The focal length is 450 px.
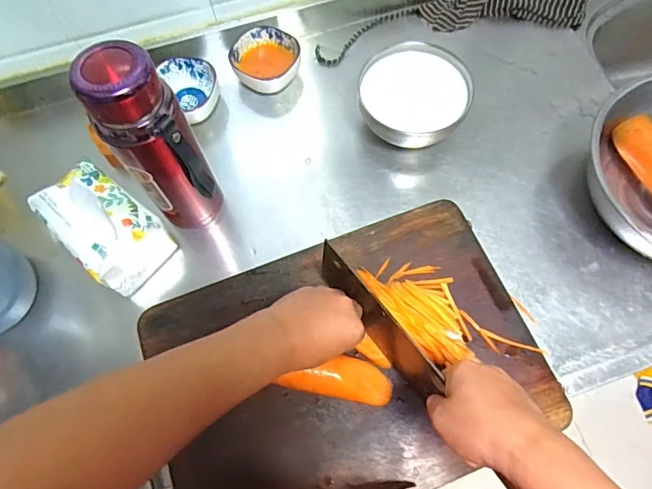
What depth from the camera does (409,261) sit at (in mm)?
519

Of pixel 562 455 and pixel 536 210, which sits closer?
pixel 562 455

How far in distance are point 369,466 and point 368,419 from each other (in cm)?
4.3

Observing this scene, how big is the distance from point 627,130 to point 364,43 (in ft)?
1.25

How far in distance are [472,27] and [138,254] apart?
59.5cm

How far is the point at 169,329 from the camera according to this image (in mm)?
498

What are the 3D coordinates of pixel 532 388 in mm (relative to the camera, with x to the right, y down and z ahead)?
(214, 149, 466)

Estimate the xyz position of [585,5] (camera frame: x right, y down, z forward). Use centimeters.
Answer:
(39.9, -36.8, 69.2)

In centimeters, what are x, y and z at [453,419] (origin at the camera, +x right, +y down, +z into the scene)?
(9.4, 12.9, 33.1)

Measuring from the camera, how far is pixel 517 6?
0.69 m

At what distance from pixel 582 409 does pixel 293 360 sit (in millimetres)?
1200

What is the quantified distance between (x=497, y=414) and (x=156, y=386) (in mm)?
230

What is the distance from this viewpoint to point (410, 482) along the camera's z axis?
435mm

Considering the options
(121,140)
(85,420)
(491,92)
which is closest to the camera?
(85,420)

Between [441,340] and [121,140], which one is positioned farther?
[441,340]

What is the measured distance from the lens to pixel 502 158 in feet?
2.01

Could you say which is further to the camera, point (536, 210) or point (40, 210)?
point (536, 210)

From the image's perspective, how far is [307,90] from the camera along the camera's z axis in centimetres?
67.0

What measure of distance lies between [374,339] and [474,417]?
0.562 ft

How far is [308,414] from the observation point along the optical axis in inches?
18.27

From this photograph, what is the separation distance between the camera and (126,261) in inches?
20.05

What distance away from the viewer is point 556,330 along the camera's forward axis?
0.52m

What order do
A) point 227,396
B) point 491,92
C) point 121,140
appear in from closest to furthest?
point 227,396 < point 121,140 < point 491,92
